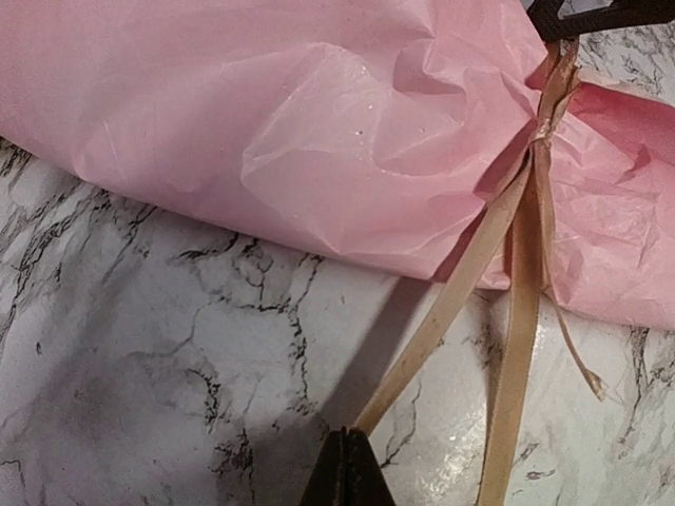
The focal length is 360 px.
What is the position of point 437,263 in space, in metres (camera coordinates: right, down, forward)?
(0.029, 0.001, 0.108)

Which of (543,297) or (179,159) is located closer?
(179,159)

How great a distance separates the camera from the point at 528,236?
104 millimetres

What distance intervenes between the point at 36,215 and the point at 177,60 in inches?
4.18

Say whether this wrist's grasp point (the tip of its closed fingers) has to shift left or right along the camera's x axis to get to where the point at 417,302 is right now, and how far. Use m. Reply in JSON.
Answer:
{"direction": "right", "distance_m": 0.024}

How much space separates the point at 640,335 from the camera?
0.381ft

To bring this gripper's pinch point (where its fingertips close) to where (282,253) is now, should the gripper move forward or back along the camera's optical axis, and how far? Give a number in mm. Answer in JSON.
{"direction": "forward", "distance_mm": 29}

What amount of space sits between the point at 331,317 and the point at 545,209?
3.06 inches

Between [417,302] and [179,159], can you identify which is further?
[417,302]

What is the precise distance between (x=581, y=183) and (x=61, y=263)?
0.203 metres

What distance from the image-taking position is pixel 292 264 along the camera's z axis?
0.394 ft

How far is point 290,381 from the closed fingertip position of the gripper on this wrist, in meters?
0.028

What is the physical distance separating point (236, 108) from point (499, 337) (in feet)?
0.367

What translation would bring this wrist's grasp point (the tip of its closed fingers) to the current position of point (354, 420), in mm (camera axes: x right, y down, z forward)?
(2, -3, 12)

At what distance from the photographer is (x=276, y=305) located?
11.5 cm

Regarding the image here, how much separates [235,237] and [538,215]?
0.103 metres

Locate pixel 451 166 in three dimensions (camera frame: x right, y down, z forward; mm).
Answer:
(32, -28, 102)

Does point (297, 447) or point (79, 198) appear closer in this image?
point (297, 447)

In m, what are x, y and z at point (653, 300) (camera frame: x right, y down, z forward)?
(0.114, 0.015, 0.096)

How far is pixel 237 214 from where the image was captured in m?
0.102

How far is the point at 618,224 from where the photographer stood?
3.94 inches

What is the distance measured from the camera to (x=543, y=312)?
0.118 m

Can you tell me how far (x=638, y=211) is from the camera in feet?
0.328

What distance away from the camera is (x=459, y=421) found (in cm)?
10.5

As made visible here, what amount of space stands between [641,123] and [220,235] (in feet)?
0.580
